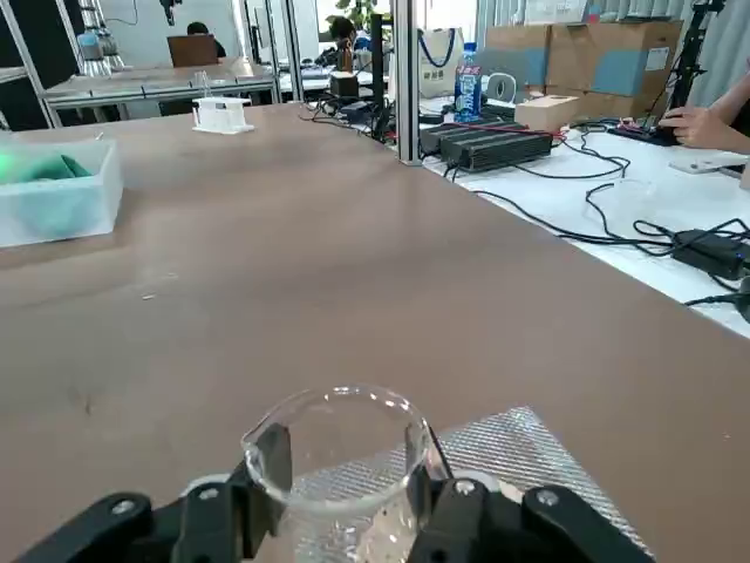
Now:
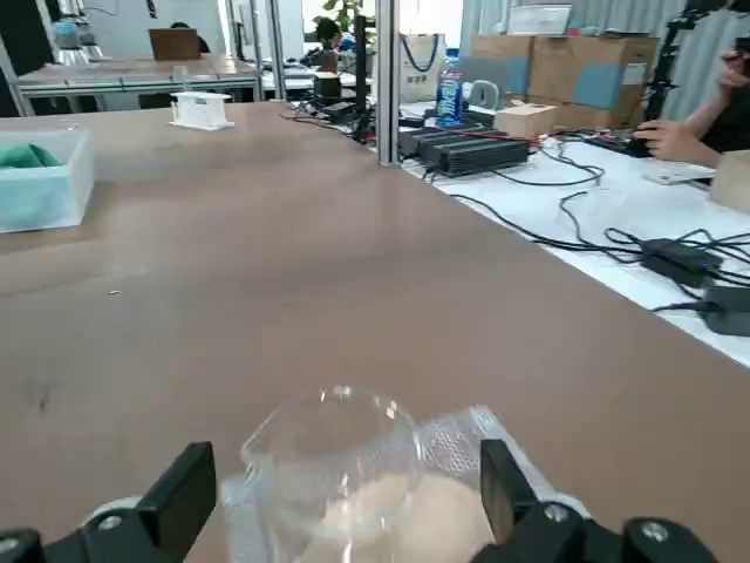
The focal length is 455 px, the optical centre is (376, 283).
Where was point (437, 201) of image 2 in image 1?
[460, 198]
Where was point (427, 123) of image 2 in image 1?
[446, 119]
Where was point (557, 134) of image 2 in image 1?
[579, 125]
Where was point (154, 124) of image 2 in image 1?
[177, 131]
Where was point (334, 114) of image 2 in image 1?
[352, 113]
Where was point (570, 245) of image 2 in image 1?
[597, 239]
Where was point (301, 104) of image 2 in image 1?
[319, 105]
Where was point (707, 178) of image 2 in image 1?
[739, 165]
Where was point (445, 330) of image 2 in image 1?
[474, 328]
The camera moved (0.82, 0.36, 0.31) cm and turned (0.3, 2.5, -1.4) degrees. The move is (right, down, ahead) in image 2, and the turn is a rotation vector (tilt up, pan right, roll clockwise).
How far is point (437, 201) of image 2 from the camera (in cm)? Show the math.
Same point in image 1: (460, 198)
Lens distortion: small
With the camera's turn undone = (460, 198) rotated by (-0.3, -2.5, 1.4) degrees = (442, 203)
Disparity in x = 442 - 437 = 5 px, too small to triangulate
Depth by eye ≈ 85.3 cm
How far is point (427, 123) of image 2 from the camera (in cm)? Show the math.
Same point in image 1: (446, 119)
Lens distortion: small
With the camera's turn undone = (446, 119) rotated by (-0.3, -2.5, 1.4) degrees = (430, 124)
Disparity in x = 430 - 427 = 3 px, too small to triangulate
Depth by eye ≈ 156.0 cm
